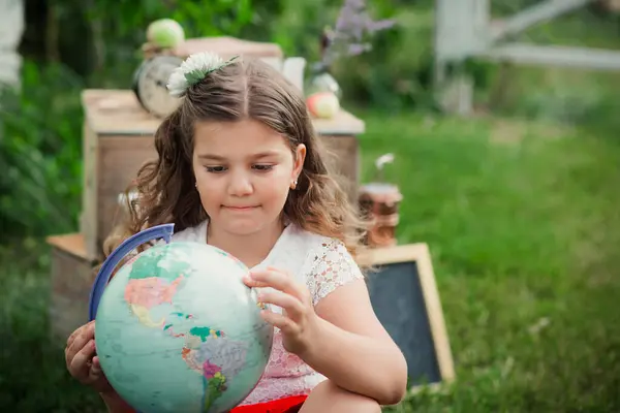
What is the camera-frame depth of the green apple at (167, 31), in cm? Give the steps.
Opposite edges: (146, 33), (184, 33)
Physical size parallel to the image plane: about 14.3 cm
Size in the image = 184 - 146 = 38 px
Focal length: about 1010 px
Depth = focal length * physical size / size in the image = 1010 * 14.3 / 38 = 380.1 cm
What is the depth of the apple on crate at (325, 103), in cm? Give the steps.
Opposite edges: (306, 105), (339, 105)
Physical size parallel to the image plane: about 12.2 cm
Size in the image = 339 - 306 = 33 px
Depth = focal length * physical size / size in the image = 1010 * 12.2 / 33 = 373.4 cm
